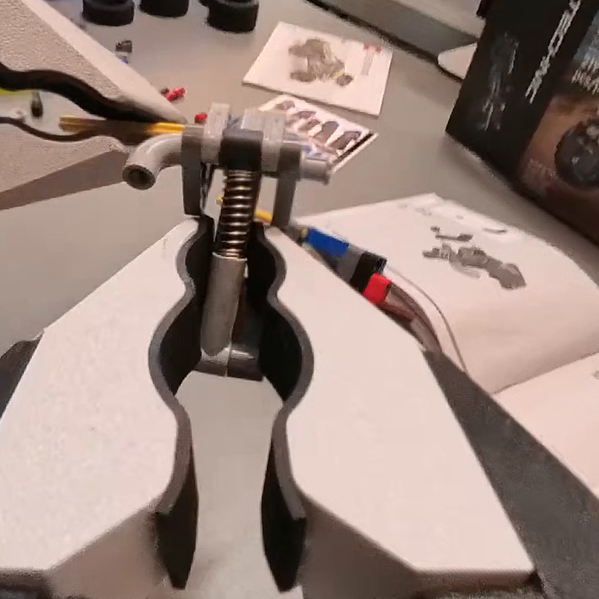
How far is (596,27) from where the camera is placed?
1.129 feet

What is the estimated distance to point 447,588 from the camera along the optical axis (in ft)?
0.218

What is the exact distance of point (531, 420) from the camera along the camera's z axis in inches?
10.16

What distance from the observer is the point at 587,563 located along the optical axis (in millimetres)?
70

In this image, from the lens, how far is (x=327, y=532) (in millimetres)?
70

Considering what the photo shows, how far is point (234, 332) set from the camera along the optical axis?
0.431ft

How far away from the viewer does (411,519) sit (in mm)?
71

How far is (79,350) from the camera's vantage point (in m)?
0.089
